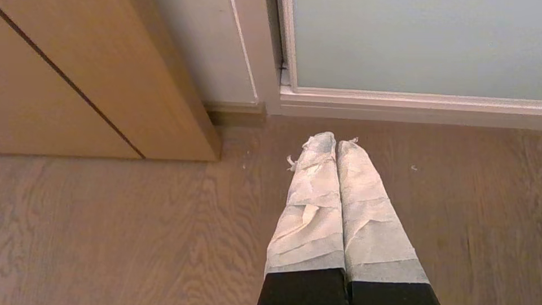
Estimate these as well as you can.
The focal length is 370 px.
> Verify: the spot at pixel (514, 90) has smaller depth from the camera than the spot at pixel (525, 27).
nope
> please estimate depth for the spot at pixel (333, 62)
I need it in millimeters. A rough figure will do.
around 681 millimeters
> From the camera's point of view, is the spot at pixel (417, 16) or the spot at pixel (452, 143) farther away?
the spot at pixel (452, 143)
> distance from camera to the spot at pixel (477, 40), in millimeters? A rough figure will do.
around 580 millimeters
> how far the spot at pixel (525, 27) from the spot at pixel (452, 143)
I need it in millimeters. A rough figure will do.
around 285 millimeters
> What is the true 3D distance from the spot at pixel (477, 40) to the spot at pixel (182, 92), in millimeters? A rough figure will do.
around 479 millimeters
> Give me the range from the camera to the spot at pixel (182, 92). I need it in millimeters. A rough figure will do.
around 551 millimeters
